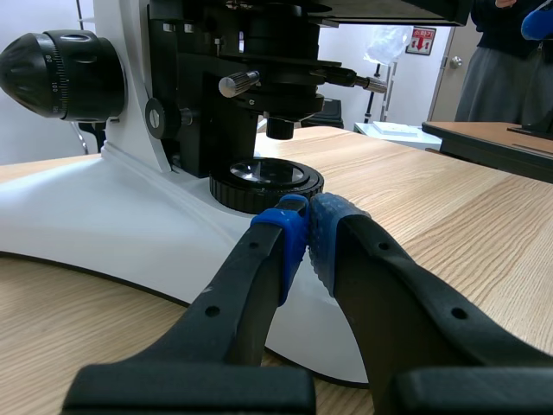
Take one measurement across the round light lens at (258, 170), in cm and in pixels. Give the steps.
True span ~ 4.1 cm
Edge pixels: (230, 169), (302, 174)
Apparent span = sqrt((302 - 230)**2 + (174 - 169)**2) = 72 px
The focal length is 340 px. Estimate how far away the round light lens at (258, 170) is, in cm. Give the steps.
Depth = focal length * true span / apparent span = 340 * 4.1 / 72 = 19.4 cm
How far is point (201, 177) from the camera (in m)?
0.213
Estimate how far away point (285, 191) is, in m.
0.169
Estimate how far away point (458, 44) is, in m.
2.774
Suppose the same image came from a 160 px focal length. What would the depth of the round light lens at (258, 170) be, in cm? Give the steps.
Depth = focal length * true span / apparent span = 160 * 4.1 / 72 = 9.1 cm
